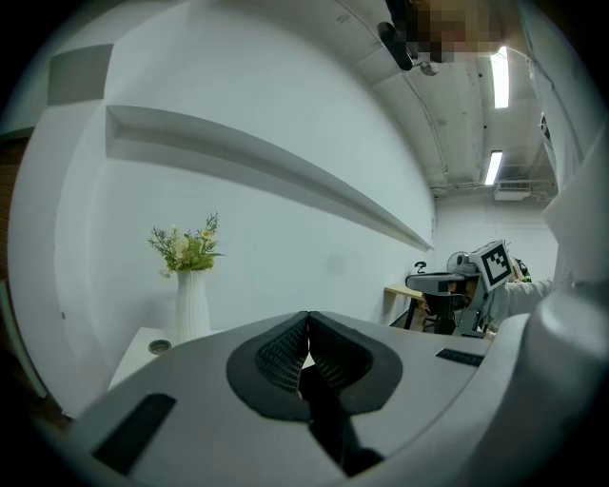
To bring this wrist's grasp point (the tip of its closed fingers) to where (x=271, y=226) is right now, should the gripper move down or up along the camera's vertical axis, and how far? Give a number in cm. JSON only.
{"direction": "up", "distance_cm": 13.2}

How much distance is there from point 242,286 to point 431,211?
13.696 feet

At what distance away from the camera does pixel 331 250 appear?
94.3 centimetres

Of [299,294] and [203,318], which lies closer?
[203,318]

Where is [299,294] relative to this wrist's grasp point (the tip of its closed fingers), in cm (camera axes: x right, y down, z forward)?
(-4.5, 24.8, 69.9)

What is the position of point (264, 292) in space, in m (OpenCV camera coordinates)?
(-0.207, 0.249, 0.683)

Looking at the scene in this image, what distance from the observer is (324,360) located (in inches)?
3.16

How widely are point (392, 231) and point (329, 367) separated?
1774 millimetres

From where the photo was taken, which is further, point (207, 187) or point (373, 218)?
point (373, 218)

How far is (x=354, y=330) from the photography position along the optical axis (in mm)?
74

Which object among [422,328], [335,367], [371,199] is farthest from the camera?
[422,328]

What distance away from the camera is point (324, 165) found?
67.0 centimetres

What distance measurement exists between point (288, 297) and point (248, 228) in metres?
0.427

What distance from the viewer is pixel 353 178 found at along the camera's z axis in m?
0.814

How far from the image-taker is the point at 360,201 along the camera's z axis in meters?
1.006

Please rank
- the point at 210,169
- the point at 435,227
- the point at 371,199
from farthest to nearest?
1. the point at 435,227
2. the point at 371,199
3. the point at 210,169

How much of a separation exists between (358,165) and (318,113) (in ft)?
1.333

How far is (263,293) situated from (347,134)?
1079mm

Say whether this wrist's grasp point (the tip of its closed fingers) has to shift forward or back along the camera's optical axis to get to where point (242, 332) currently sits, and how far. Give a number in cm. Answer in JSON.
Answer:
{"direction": "back", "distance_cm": 3.8}

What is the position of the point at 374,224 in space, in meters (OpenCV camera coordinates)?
(0.642, -0.175, 1.261)

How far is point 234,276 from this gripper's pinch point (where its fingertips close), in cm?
59.7

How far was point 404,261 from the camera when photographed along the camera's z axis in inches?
73.99

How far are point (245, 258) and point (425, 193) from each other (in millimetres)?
3502

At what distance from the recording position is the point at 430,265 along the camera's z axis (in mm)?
3341

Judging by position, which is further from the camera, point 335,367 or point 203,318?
point 203,318

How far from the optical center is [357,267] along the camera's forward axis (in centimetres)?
112.8

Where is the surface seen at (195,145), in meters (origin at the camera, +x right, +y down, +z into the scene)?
(-0.467, -0.417, 0.452)
